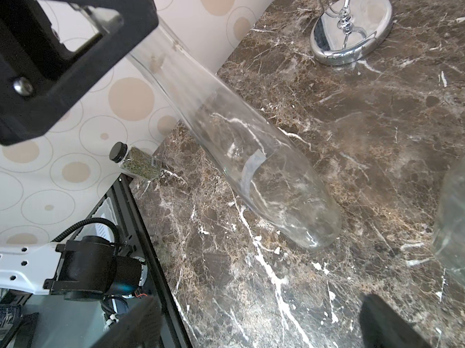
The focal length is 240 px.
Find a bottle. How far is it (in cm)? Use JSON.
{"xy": [138, 164], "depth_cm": 54.2}
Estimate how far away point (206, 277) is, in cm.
40.0
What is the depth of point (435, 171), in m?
0.292
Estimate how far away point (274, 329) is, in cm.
31.5
